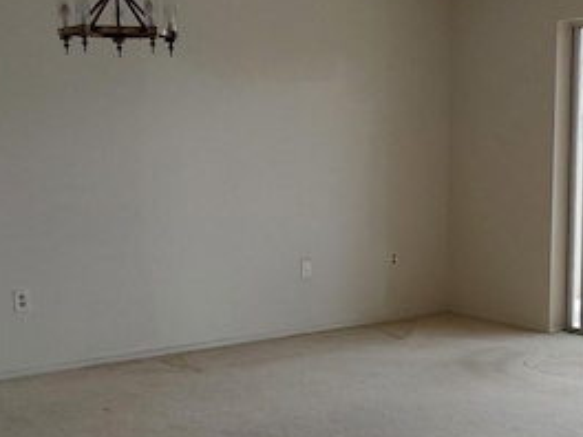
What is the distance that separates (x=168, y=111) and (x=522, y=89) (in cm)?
227

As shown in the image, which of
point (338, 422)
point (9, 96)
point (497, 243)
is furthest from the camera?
point (497, 243)

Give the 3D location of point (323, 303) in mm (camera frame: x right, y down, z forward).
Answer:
(216, 569, 6949)

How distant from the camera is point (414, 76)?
720cm

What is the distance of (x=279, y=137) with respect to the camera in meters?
6.63

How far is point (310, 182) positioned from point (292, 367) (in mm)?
1371

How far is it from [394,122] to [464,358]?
73.1 inches

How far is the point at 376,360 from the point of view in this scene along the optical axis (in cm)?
606

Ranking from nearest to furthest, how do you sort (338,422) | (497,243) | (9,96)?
(338,422), (9,96), (497,243)

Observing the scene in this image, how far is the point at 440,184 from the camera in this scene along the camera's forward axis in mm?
7389

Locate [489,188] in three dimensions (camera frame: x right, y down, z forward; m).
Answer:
(1.35, -0.20, 7.08)

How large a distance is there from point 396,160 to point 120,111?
6.60 feet

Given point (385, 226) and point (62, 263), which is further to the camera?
point (385, 226)

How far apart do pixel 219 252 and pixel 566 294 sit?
2283 mm

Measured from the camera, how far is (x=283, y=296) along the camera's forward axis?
677 centimetres

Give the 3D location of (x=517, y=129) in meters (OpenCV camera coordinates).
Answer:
(1.49, -0.59, 6.81)

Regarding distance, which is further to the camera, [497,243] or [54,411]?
[497,243]

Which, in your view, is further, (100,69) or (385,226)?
(385,226)

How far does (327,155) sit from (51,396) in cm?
241

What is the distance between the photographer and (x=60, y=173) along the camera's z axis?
19.4 ft

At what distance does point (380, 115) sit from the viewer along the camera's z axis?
7.07 m

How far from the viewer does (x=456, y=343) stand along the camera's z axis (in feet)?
21.3

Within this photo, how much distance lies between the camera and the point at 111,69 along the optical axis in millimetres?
6032
